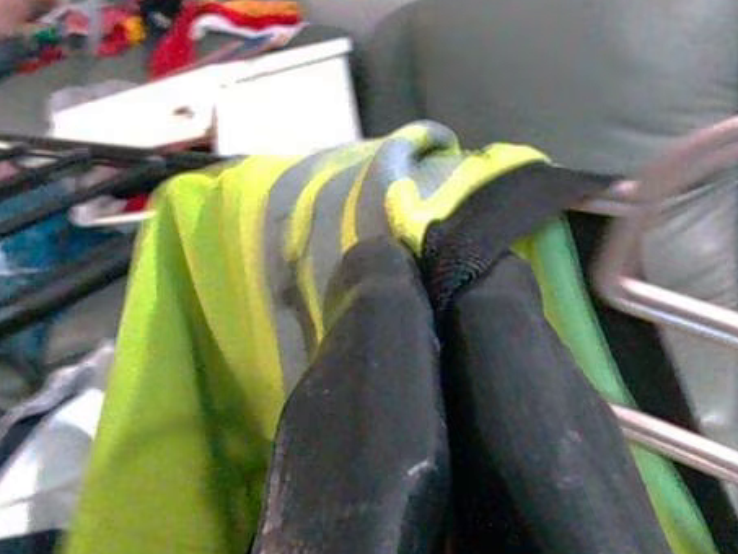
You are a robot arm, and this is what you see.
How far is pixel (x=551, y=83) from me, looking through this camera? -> About 90.7 centimeters
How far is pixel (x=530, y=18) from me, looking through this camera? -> About 91.8 centimeters
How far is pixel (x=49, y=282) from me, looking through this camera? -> About 27.3 centimeters
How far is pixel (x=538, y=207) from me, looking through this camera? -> About 10.3 centimeters
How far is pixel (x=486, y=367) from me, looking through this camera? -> About 6.7 centimeters
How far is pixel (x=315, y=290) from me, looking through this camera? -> About 13.8 centimeters
